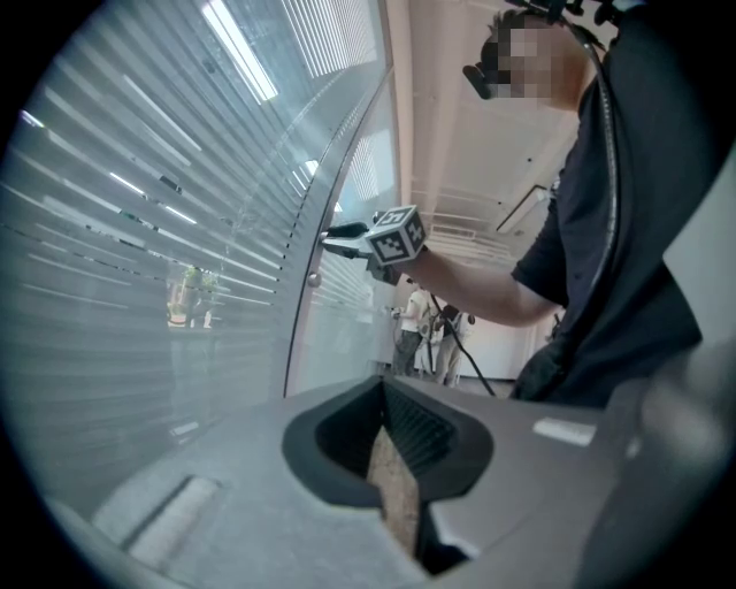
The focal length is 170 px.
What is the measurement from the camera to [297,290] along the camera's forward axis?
1.177 feet

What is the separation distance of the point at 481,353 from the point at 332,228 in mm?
4271

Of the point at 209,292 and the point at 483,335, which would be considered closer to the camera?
the point at 209,292

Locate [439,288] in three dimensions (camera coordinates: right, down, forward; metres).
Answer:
(0.134, -0.009, 0.322)

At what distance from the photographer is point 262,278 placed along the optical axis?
268mm

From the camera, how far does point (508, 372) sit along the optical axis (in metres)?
3.27

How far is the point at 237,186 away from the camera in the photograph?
185 mm

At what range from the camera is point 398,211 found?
0.884 ft

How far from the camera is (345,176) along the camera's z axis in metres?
0.44

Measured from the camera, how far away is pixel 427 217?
12.894 ft

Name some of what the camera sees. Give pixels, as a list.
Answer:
- background figures (422, 335)

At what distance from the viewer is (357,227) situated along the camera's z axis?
0.35 m

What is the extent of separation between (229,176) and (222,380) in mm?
289

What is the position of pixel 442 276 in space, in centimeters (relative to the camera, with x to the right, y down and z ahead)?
(13.4, -3.0, 31.2)

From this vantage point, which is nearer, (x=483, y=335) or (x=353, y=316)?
(x=353, y=316)

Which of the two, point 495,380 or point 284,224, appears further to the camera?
point 495,380

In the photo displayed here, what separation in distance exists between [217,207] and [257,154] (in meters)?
0.11

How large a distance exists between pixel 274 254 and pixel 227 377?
0.22 m
